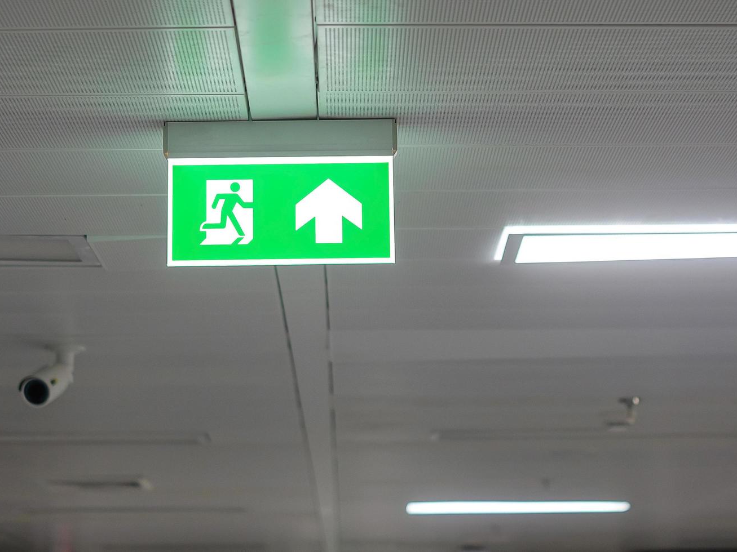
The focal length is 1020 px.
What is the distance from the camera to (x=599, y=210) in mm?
3495

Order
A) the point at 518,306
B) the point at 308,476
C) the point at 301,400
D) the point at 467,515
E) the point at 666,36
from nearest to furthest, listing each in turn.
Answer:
the point at 666,36, the point at 518,306, the point at 301,400, the point at 308,476, the point at 467,515

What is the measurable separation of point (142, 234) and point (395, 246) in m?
0.91

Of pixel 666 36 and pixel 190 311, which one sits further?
pixel 190 311

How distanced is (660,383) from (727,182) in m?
2.51

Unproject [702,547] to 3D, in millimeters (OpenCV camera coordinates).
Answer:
(3745, 3041, 11461)

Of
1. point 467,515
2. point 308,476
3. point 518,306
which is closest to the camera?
point 518,306

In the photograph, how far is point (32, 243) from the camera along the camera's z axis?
379 cm

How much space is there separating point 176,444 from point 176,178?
467 cm

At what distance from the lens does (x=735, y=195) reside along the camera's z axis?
340 cm

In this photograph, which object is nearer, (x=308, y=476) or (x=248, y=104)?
(x=248, y=104)

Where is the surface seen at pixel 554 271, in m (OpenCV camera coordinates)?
(0.73, -0.02, 4.03)

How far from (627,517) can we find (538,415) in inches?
162

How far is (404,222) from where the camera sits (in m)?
3.58

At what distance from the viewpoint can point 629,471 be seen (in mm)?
7863

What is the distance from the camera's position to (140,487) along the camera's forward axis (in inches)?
334

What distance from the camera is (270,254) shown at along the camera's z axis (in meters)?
2.52

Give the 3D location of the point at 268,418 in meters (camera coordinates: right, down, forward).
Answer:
(-0.62, 0.89, 6.34)

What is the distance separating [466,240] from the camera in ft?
12.3

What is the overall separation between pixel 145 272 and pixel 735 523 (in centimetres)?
793

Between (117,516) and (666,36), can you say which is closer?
(666,36)

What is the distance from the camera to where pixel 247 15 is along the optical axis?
240cm

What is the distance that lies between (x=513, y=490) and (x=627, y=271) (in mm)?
5016
